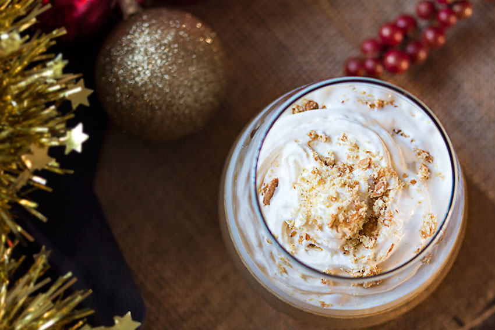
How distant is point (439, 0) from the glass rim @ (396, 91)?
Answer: 102 mm
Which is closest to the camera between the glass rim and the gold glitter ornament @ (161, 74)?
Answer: the glass rim
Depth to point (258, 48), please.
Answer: 392 mm
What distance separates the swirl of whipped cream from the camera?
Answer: 289 mm
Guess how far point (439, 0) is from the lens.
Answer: 382 mm
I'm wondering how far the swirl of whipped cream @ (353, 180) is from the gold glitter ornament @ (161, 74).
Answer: 107 mm
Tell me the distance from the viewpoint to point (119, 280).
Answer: 355 mm
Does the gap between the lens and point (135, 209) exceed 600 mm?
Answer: no
